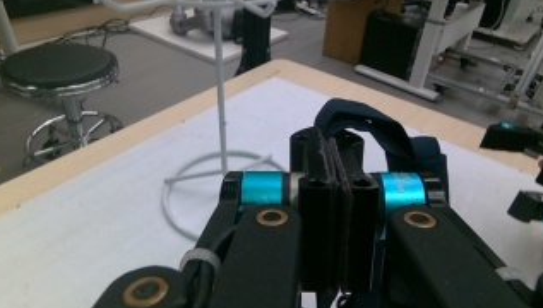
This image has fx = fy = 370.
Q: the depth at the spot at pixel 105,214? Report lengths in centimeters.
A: 35.6
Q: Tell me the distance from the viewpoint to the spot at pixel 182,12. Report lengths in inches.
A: 99.1
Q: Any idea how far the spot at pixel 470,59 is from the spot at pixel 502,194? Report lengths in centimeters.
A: 229.3
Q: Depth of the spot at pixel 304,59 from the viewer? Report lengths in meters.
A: 2.383
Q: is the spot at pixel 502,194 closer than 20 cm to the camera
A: nope
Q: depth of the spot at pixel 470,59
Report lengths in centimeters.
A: 233.9
